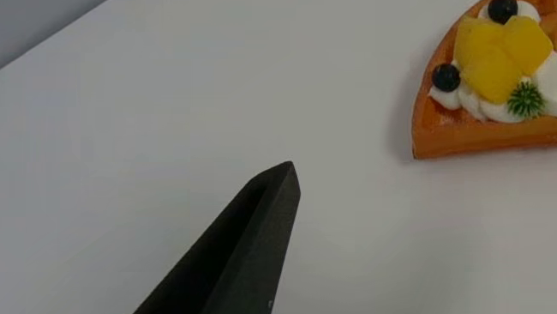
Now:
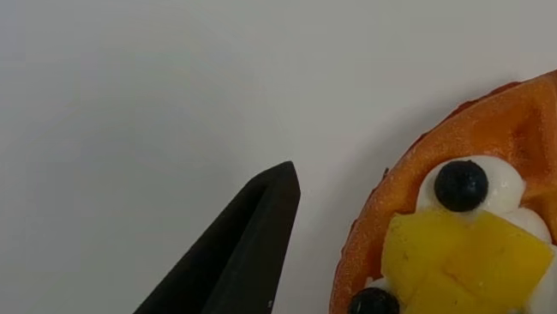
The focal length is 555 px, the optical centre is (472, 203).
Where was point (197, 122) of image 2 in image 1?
[348, 8]
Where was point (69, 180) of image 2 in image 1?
[268, 40]
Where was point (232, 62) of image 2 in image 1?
out of view
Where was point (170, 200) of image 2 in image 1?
[326, 53]
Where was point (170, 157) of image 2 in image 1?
[329, 28]
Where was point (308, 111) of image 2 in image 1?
[415, 4]
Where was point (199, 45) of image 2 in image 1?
out of view
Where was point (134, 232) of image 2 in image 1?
[301, 71]
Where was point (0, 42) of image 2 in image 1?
out of view
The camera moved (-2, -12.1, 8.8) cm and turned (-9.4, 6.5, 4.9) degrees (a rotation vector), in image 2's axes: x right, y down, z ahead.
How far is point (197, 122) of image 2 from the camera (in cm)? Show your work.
In image 1: (348, 8)
Lens distortion: small
With the camera's turn undone = (348, 8) rotated by (9.4, -6.5, -4.9) degrees = (245, -95)
Shift in y = -95 - 122 = -217 px
Pixels from centre = -95 - 203 = -298 px
Depth = (focal length × move down - pixels from centre × move ahead) / shift = (555 × (-12.1) - (-298) × 8.8) / (-217) = (-6715.5 - (-2622.4)) / (-217) = -4093.1 / (-217) = 18.9 cm
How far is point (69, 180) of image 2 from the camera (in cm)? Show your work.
In image 1: (268, 40)
Lens distortion: small
With the camera's turn undone = (268, 40) rotated by (9.4, -6.5, -4.9) degrees = (157, -53)
Shift in y = -53 - 180 = -233 px
Pixels from centre = -53 - 203 = -256 px
Depth = (focal length × move down - pixels from centre × move ahead) / shift = (555 × (-12.1) - (-256) × 8.8) / (-233) = (-6715.5 - (-2252.8)) / (-233) = -4462.7 / (-233) = 19.2 cm
